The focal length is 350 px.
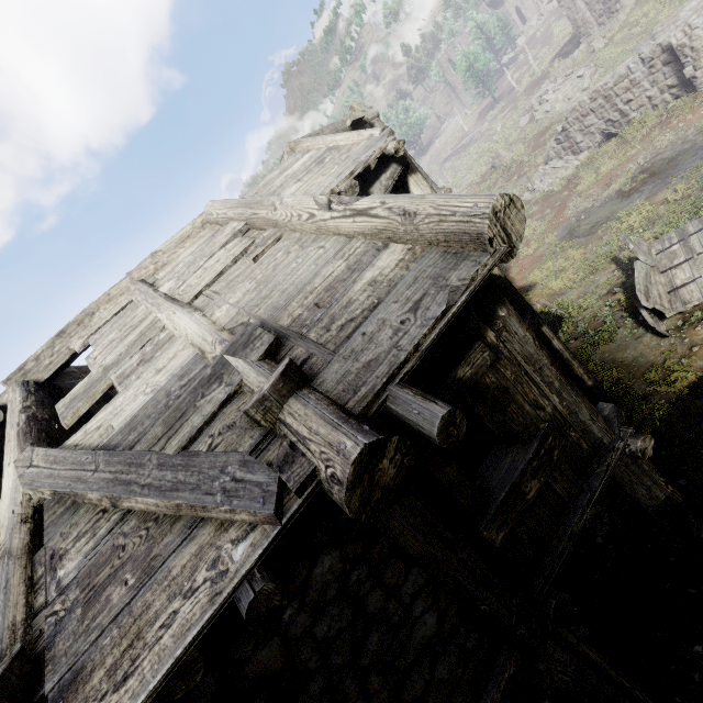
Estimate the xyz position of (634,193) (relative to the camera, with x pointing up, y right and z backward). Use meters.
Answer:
(5.74, 10.29, -12.79)

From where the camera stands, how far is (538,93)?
2766 cm

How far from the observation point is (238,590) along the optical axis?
2.01m

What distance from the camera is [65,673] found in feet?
6.93

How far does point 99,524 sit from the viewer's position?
2824mm

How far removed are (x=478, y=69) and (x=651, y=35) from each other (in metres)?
37.8

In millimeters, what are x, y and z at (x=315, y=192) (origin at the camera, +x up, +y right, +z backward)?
(2482, -558, -5496)

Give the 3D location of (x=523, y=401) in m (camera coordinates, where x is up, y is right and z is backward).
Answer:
(-0.53, 1.82, -3.72)

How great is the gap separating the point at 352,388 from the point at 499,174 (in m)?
30.6

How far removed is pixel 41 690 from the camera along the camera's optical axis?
6.95 feet

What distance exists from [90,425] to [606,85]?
73.9 ft

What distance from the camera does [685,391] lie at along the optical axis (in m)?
6.61

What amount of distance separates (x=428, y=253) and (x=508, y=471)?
2356mm

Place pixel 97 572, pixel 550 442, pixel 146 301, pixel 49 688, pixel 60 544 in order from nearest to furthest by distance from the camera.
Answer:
pixel 49 688 < pixel 97 572 < pixel 60 544 < pixel 550 442 < pixel 146 301

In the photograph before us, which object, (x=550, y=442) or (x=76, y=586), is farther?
(x=550, y=442)

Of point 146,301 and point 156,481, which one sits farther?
point 146,301

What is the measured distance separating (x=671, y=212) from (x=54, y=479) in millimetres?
15297

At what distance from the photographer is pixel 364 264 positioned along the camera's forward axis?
3.60 m

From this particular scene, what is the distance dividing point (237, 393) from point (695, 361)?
8.63 m

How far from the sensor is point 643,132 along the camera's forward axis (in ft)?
50.2

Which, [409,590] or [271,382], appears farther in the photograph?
[409,590]

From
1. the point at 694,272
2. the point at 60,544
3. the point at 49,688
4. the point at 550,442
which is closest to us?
the point at 49,688

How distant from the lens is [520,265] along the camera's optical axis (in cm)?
1623
